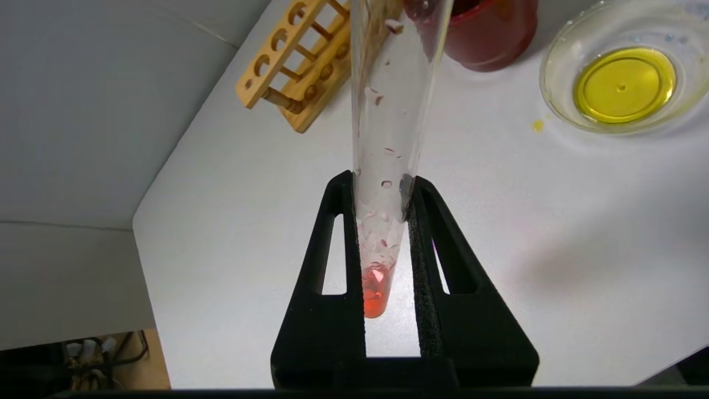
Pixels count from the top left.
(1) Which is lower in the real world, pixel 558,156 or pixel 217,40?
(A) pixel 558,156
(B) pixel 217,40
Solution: A
